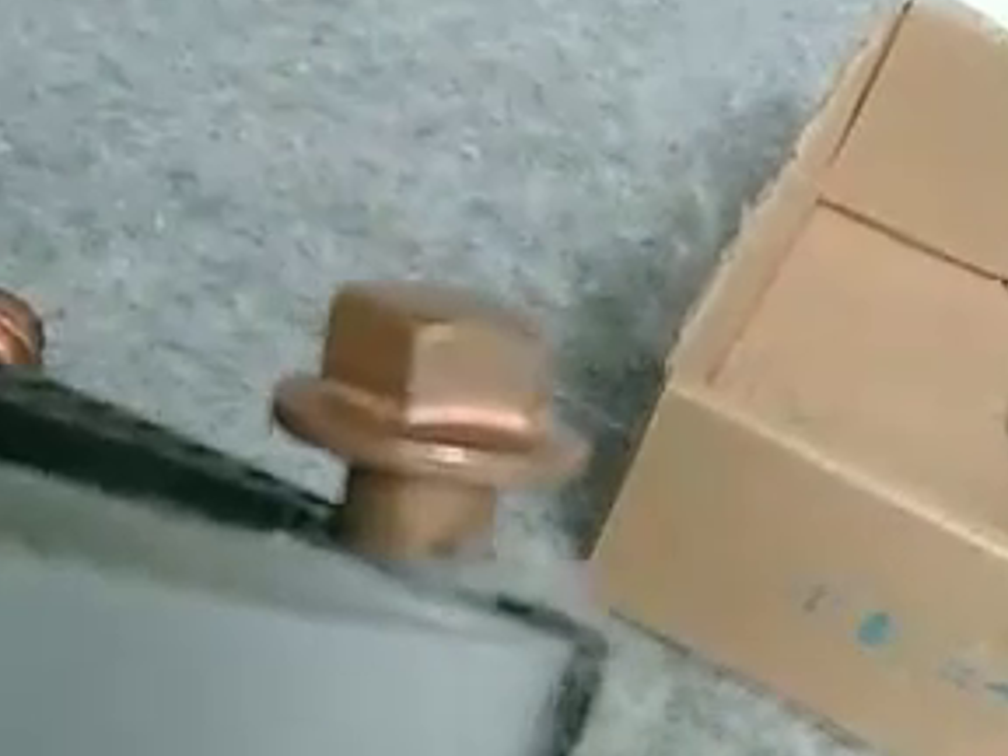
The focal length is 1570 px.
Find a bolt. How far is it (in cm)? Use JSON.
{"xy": [428, 393], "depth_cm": 10.2}
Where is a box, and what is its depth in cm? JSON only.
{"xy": [988, 229], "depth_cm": 35.5}
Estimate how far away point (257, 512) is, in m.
0.13
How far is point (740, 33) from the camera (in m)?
0.42
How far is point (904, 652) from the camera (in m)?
0.25
